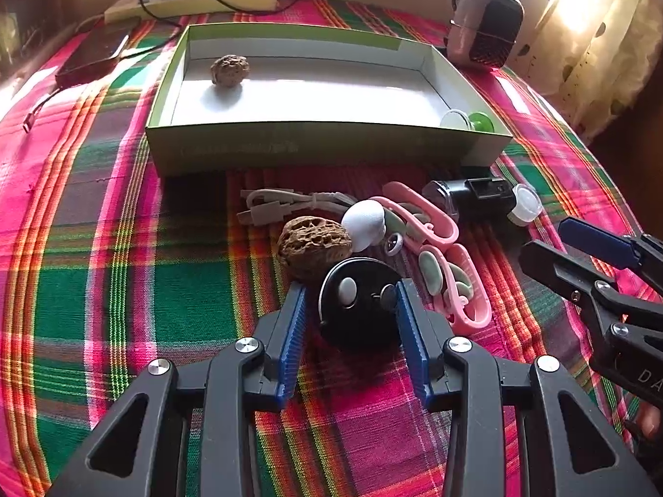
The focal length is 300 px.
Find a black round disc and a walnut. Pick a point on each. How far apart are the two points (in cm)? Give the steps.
Black round disc: at (358, 309), depth ~ 11.0 cm
Walnut: at (229, 69), depth ~ 18.4 cm
Offset in the image plane ~ 16.5 cm
Depth offset = 18.4 - 11.0 = 7.4 cm
Total distance = sqrt(offset in the image plane**2 + depth offset**2) = sqrt(16.5**2 + 7.4**2) = 18.1 cm
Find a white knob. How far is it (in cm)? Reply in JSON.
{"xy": [365, 218], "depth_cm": 13.4}
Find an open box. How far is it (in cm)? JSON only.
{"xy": [312, 143], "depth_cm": 15.7}
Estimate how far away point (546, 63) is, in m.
0.61
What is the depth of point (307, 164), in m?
0.17
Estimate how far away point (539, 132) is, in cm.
31.3
